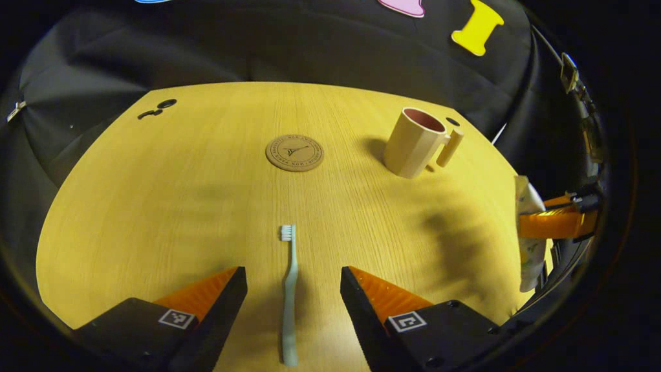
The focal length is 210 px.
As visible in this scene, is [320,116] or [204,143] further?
[320,116]

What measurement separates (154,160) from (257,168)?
192 mm

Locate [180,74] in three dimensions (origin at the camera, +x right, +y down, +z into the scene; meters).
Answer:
(-0.407, -0.360, 0.386)

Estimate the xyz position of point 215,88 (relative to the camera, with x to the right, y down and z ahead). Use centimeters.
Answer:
(-31.8, -31.7, 46.2)

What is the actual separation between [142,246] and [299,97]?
498 millimetres

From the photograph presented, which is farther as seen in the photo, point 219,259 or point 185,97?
point 185,97

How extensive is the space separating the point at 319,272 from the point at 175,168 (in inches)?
10.80

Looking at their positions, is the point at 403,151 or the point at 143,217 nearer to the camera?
the point at 143,217

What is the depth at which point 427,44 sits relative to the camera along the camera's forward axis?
0.428m

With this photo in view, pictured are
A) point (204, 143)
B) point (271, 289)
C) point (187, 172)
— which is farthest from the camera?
point (204, 143)

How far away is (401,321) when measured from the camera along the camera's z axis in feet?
0.231

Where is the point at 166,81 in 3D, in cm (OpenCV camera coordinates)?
(-46.0, -35.0, 38.4)

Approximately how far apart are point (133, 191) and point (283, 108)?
0.368 metres

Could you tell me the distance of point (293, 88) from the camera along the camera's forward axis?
0.521 metres

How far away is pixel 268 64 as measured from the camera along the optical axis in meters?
0.450

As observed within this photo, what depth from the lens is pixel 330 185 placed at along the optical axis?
0.980 feet

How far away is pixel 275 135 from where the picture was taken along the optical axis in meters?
0.361

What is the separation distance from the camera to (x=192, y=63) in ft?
1.212

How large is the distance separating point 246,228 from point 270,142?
18.5 centimetres

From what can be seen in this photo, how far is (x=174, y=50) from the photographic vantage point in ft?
1.003

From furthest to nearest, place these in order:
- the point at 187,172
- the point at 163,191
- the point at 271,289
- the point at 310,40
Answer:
the point at 310,40
the point at 187,172
the point at 163,191
the point at 271,289

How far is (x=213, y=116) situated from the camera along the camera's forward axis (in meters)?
0.375

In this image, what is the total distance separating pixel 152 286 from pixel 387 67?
2.431 feet
